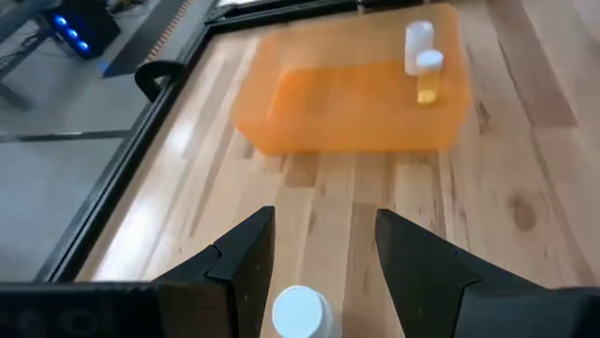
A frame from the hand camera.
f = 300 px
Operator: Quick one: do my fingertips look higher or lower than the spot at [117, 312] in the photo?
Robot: Higher.
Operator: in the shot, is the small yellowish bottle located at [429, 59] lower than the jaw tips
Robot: No.
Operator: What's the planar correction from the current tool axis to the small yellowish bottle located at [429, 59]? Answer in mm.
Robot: Right: 125 mm; up: 58 mm.
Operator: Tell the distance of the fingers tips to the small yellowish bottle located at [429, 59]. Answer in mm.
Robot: Roughly 282 mm.
